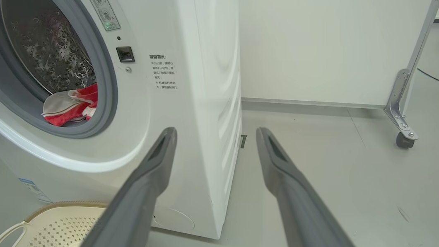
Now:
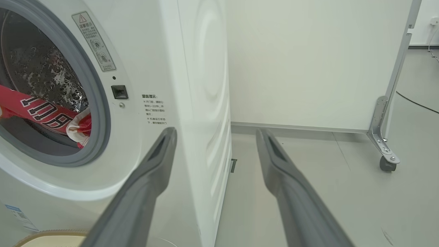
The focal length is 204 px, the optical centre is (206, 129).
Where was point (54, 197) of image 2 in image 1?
[65, 169]
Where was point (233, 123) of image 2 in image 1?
[243, 99]
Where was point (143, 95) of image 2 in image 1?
[150, 55]
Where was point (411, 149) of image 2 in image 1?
[430, 126]
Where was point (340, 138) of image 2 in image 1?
[355, 114]
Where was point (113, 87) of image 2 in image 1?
[118, 49]
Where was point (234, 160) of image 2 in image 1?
[244, 136]
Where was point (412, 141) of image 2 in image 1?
[431, 117]
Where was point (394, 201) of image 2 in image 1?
[410, 178]
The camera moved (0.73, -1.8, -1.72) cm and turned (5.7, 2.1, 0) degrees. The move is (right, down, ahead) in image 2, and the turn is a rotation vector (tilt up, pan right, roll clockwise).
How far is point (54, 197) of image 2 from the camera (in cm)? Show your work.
Match in image 1: (65, 169)
Lens distortion: small
With the camera's turn undone = (65, 169) rotated by (-5.7, -2.1, 0) degrees = (50, 192)
Parallax in y = 192 - 197 = -5 px, too small to triangulate
Estimated depth ~ 43.4 cm
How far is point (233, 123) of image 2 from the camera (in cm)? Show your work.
Match in image 1: (243, 99)
Lens distortion: small
With the camera's turn undone = (243, 99) rotated by (-5.7, -2.1, 0) degrees = (235, 120)
Parallax in y = 120 - 123 = -3 px, too small to triangulate
Estimated depth ~ 93.7 cm
